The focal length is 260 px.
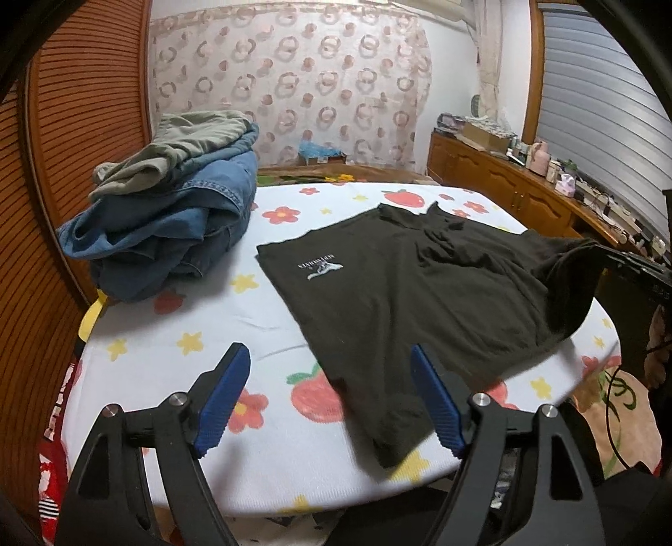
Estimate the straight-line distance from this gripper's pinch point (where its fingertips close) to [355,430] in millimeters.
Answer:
67

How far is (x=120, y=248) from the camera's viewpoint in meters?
0.165

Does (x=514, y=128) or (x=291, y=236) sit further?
(x=514, y=128)

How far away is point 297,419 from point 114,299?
244 mm

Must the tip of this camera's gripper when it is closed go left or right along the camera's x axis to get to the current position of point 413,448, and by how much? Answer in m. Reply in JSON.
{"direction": "right", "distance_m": 0.055}

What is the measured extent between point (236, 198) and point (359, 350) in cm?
16.7

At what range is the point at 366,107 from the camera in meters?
1.730

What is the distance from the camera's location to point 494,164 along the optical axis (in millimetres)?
1314

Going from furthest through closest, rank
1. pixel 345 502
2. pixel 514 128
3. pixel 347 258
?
pixel 514 128 → pixel 347 258 → pixel 345 502

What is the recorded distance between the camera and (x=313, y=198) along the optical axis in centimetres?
42.0

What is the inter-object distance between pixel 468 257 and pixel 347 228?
0.158 metres

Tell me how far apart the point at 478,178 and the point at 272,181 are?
137.3 centimetres

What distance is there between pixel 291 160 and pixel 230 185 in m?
1.945

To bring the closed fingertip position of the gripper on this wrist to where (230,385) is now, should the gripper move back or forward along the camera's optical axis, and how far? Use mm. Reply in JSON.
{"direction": "back", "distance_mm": 42}

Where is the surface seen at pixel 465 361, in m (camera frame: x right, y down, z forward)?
(0.114, 0.067, 0.187)

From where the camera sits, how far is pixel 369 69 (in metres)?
1.529

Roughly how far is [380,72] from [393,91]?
0.206 metres

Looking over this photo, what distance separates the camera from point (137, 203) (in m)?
0.172

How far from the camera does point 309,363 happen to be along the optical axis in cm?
18.7

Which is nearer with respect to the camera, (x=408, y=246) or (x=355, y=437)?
(x=355, y=437)

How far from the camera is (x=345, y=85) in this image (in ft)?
5.254

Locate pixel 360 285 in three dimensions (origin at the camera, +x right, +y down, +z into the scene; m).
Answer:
(0.031, 0.004, 0.250)

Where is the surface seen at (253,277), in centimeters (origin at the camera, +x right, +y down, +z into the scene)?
(-7.7, -0.4, 26.0)

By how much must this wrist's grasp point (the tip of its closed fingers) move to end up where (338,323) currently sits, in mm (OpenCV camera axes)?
(9, 0, 85)

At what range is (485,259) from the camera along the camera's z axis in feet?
0.921

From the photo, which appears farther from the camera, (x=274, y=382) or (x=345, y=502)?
(x=274, y=382)

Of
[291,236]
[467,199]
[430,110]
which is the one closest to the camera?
[291,236]
